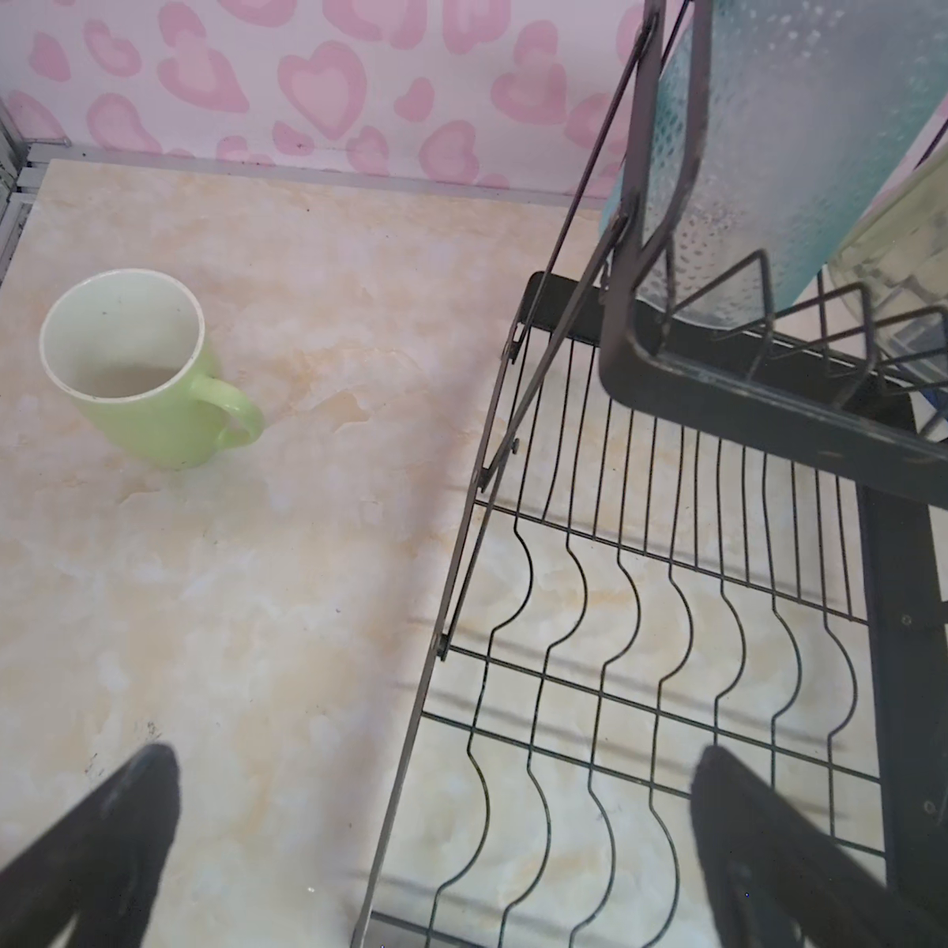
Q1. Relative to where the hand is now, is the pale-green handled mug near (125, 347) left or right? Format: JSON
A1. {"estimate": "left"}

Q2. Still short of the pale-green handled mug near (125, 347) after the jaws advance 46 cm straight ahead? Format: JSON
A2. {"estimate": false}

